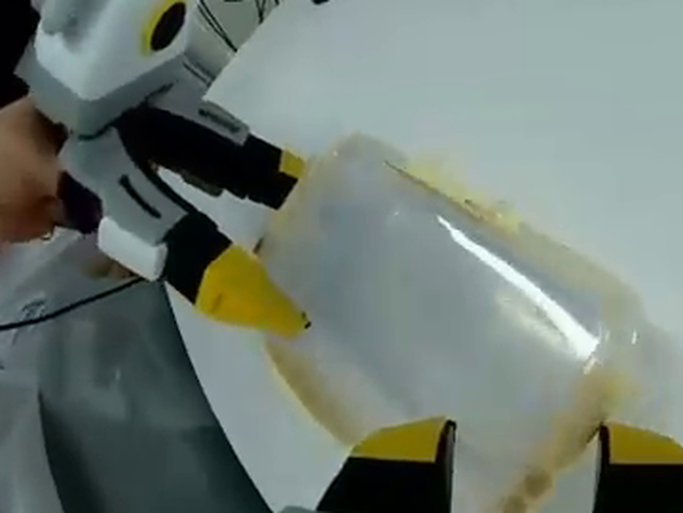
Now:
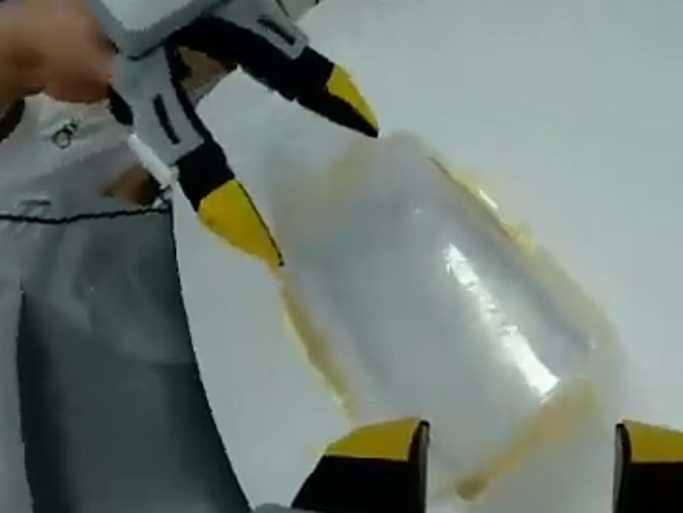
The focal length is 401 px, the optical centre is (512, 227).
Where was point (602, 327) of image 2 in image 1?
[614, 298]
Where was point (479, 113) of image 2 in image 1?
[438, 96]
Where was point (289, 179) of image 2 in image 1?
[263, 212]
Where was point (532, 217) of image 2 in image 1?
[515, 195]
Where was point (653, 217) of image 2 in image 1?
[645, 167]
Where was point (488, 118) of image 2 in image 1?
[449, 100]
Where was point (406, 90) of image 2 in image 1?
[360, 91]
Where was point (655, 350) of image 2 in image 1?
[676, 311]
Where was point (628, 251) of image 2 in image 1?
[626, 210]
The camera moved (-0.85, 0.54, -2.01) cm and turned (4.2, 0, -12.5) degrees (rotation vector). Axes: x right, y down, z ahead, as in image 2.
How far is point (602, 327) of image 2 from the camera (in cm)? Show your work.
Same point in image 1: (614, 298)
Lens distortion: small
Corrected for the turn = (614, 298) rotated by (-4.2, 0, 12.5) degrees = (594, 349)
Shift in y = 349 - 327 = 22 px
Pixels from centre = 349 - 227 = 122 px
Depth = (focal length · move down - pixels from centre · move ahead) / shift = (401 · 0.54 - 122 · (-2.01)) / 22 = (216.54 - (-245.22)) / 22 = 461.76 / 22 = 21.0 cm
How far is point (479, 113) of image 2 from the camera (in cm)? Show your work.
Same point in image 1: (438, 96)
Lens distortion: too large to triangulate
Depth by eye ≈ 31.4 cm
